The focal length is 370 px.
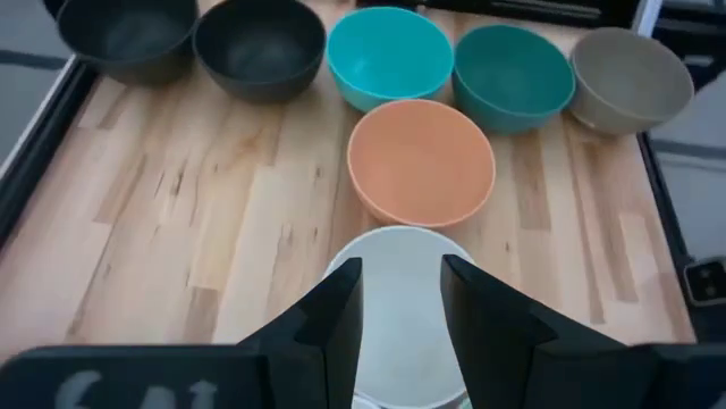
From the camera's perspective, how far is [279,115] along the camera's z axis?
467 mm

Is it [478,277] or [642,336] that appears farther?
[642,336]

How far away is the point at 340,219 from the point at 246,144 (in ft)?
0.494

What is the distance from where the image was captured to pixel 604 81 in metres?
0.508

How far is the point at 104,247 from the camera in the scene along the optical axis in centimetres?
37.5

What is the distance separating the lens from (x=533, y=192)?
0.448 m

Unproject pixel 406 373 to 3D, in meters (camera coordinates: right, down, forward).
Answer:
(0.038, 0.156, 0.347)

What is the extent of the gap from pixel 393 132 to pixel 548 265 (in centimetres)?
22.8

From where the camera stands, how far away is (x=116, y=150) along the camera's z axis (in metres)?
0.425

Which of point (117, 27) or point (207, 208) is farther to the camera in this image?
point (117, 27)

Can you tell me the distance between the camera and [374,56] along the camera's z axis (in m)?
0.488

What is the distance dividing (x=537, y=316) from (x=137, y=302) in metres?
0.390

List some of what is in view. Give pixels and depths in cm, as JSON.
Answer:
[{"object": "white bowl", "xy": [396, 318], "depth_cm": 36.6}]

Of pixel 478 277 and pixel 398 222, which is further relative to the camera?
pixel 398 222

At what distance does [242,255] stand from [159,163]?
154mm

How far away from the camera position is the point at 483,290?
0.080m

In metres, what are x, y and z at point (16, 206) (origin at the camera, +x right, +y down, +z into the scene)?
(-0.364, -0.002, 0.378)

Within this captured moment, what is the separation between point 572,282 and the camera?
401 millimetres
